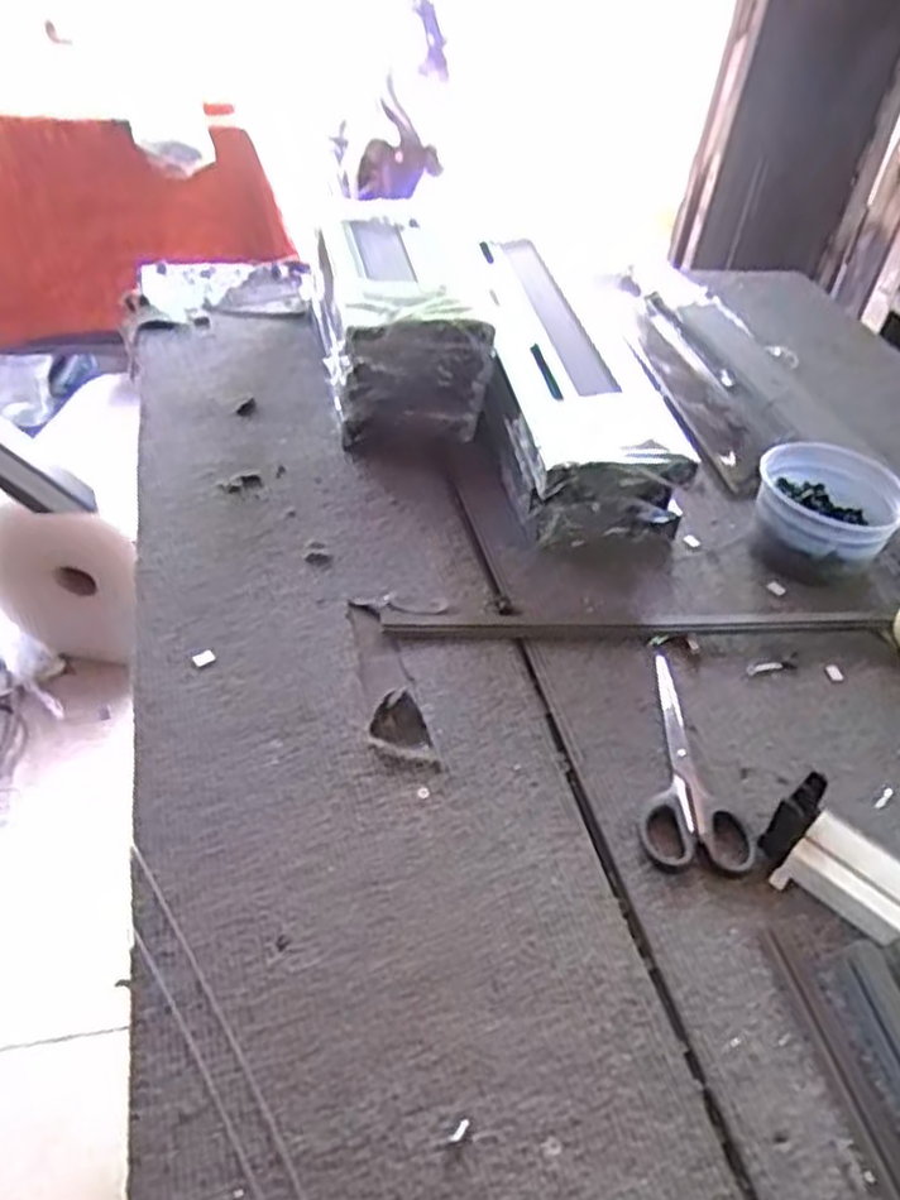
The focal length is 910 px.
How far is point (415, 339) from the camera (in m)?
0.789
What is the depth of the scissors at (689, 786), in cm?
57.0
